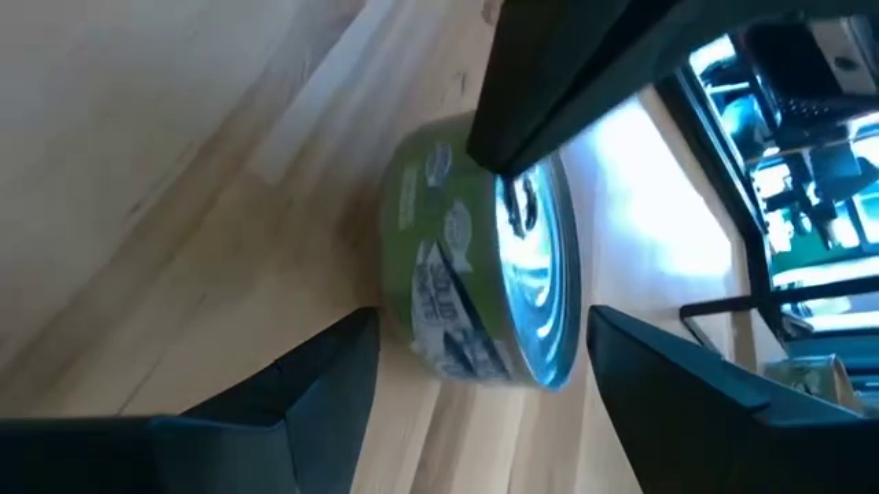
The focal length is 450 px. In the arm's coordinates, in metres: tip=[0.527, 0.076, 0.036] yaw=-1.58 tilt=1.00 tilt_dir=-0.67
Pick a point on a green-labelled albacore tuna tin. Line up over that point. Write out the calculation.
Green-labelled albacore tuna tin: pixel (481, 254)
Where the gripper would land: (492, 325)
Gap right in the picture: about -0.016 m
Gap up in the picture: about 0.012 m
Picture right, in the arm's axes = (cos(yaw), sin(yaw)) = (cos(-1.58), sin(-1.58)) = (-0.009, -1.000)
Picture up, in the arm's axes = (-sin(yaw), cos(yaw)) = (1.000, -0.009)
Move = gap right * picture right + gap up * picture up = -0.016 * (-0.009, -1.000) + 0.012 * (1.000, -0.009) = (0.012, 0.016) m
New position = tip + move = (0.527, 0.076) + (0.012, 0.016) = (0.539, 0.092) m
Distance to move = sqrt(0.012^2 + 0.016^2) = 0.02000 m
Lined up to begin with (within 0.02 m)? 0.02000 >= 0.02, so no
